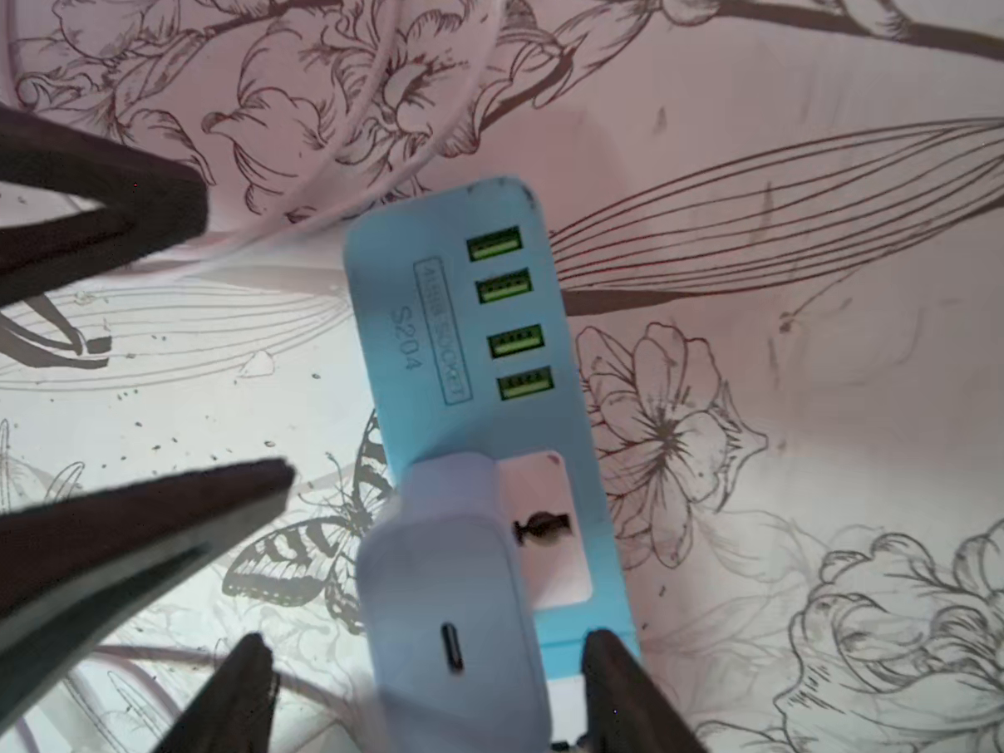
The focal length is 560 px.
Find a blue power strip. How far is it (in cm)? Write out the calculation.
Location: (448, 258)
Edges: (387, 459), (586, 415)
Size in pixels = √((586 − 387)² + (459 − 415)²) = 204 px
Actual size ≈ 4.8 cm
Distance = focal length × actual size ÷ size in pixels = 560 × 4.8 ÷ 204 = 13.2 cm
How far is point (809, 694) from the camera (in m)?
0.152
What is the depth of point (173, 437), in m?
0.179
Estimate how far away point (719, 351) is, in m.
0.153
